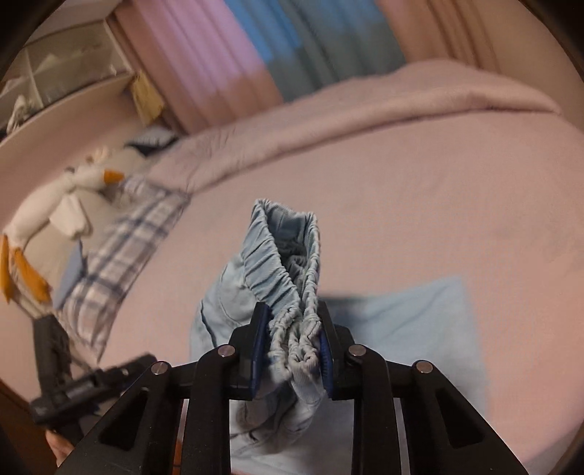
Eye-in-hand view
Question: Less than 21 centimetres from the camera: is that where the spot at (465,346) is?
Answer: Yes.

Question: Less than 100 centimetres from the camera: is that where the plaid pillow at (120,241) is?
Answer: Yes.

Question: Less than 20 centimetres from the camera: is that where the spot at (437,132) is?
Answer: No.

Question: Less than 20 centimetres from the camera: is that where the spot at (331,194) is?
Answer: No.

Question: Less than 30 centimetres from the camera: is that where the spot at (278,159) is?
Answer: No.

